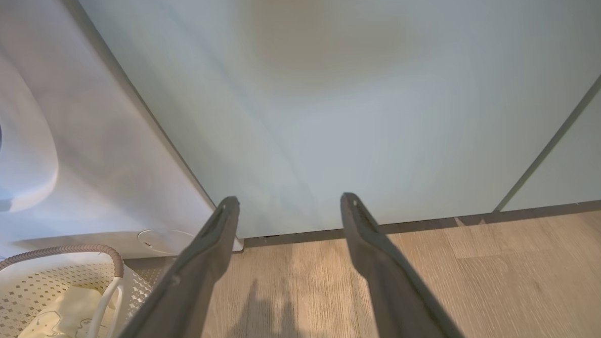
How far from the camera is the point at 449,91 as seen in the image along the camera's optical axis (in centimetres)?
22.5

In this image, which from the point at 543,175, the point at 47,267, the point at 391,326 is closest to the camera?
the point at 391,326

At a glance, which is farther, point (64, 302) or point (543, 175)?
point (64, 302)

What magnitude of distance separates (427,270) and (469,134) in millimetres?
282

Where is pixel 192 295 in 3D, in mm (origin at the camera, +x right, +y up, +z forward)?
(-30, -35, 66)

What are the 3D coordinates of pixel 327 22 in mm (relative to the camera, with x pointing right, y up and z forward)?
(18, 102, 173)

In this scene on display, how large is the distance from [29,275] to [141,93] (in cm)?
47.0

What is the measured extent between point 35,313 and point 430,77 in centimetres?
72.5

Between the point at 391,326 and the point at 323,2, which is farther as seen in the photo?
the point at 323,2

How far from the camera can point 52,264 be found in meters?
0.390

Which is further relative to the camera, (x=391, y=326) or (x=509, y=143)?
(x=509, y=143)

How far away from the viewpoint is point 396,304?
6.5cm

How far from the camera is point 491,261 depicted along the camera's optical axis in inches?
17.32

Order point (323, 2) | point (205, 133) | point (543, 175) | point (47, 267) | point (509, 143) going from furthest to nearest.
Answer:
point (47, 267) → point (543, 175) → point (509, 143) → point (205, 133) → point (323, 2)

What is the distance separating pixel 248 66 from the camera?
0.631 ft

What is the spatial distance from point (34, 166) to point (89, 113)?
0.528 ft

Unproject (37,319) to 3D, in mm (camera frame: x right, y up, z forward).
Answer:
(-459, -264, 382)

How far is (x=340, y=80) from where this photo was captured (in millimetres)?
208

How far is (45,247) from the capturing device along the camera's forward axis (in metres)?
0.417

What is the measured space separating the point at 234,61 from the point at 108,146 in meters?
0.167

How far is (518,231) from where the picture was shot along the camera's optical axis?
467 millimetres

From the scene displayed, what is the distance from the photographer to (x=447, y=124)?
25.5 cm

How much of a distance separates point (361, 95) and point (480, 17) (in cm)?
9.8
